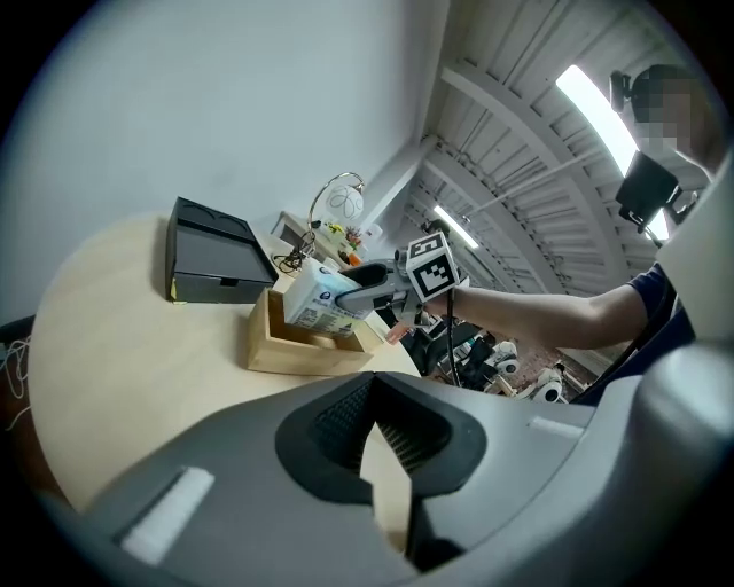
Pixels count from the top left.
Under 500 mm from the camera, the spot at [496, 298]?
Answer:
Yes.
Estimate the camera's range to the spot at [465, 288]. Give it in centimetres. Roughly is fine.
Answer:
About 27 cm.
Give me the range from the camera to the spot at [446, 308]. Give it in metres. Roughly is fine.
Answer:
About 0.28 m.
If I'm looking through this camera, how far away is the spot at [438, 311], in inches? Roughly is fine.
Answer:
About 11 in.
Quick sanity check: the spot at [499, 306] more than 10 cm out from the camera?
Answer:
Yes.
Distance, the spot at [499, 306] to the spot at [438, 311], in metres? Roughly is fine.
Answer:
About 0.10 m.
